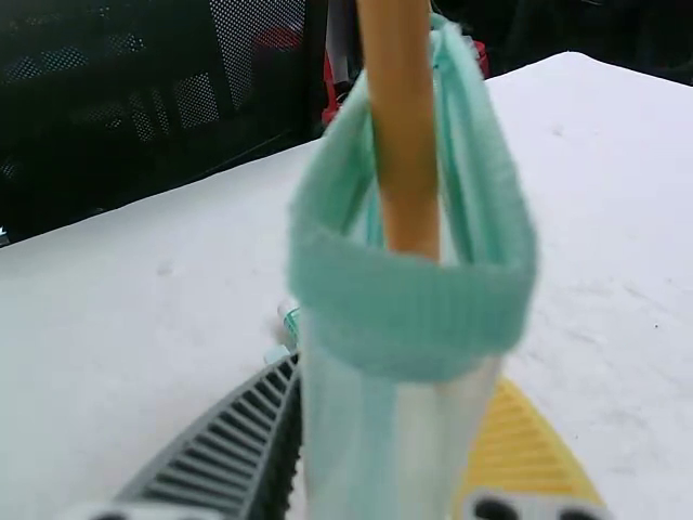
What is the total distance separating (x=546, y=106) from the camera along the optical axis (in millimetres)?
589

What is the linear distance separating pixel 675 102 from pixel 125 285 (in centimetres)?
63.0

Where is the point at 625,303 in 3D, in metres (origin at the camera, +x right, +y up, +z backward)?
(0.192, -0.030, -0.340)

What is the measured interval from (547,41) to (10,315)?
5.787ft

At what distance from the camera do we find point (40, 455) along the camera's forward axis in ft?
0.918

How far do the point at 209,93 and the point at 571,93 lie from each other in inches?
17.91

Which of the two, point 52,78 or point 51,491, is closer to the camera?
point 51,491

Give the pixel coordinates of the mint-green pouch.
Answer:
(413, 304)

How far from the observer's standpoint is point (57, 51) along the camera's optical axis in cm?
49.4

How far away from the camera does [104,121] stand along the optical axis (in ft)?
1.857

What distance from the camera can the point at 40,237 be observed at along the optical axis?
437mm

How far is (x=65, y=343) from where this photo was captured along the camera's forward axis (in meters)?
0.343

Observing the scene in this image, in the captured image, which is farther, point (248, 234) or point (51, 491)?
point (248, 234)

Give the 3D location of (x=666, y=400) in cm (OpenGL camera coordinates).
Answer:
(18.3, -8.0, -28.2)

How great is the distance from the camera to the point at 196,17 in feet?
1.819

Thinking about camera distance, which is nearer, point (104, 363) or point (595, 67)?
point (104, 363)

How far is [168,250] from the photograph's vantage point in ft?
1.345

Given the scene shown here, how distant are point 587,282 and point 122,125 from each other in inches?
20.68
